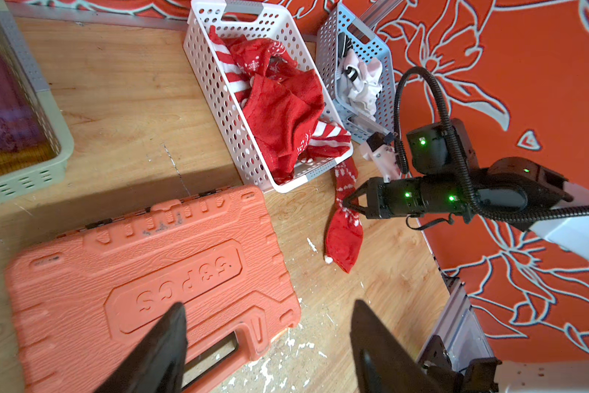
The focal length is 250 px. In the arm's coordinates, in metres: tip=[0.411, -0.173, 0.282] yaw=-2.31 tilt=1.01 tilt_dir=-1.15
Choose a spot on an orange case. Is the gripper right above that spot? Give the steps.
Orange case: pixel (145, 284)
Where the gripper would land: (160, 300)
Gap right in the image ~ -0.016 m
Gap up in the image ~ 0.013 m
Image right, in the arm's axes = (cos(yaw), sin(yaw)) = (cos(-2.31), sin(-2.31)) = (-0.674, -0.739)
Image up, in the arm's axes = (-sin(yaw), cos(yaw)) = (0.739, -0.674)
Move = gap right * image right + gap up * image up = -0.016 * (-0.674, -0.739) + 0.013 * (0.739, -0.674) = (0.020, 0.003) m
Target = tip + move = (0.411, -0.173) + (0.020, 0.003) = (0.431, -0.170) m
Distance to move = sqrt(0.020**2 + 0.003**2) = 0.02022 m
Lined up (within 0.02 m)? 0.02022 >= 0.02, so no
